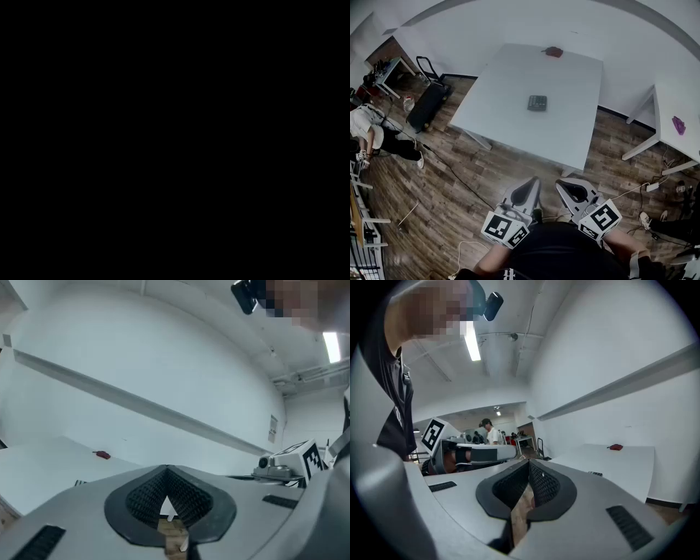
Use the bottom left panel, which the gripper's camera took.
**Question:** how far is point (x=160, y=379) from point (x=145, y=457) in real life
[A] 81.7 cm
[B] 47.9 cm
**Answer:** A

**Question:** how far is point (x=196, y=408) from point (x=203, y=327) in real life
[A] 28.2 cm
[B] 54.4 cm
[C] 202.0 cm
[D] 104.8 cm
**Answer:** D

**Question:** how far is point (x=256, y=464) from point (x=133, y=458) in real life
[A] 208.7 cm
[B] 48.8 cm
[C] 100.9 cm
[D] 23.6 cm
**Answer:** A

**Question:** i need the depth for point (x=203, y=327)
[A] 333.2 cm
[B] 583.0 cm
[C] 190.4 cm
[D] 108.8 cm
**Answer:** D

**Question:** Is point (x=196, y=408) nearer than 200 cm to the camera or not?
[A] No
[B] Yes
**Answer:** B

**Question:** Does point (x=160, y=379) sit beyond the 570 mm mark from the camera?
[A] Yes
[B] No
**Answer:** A

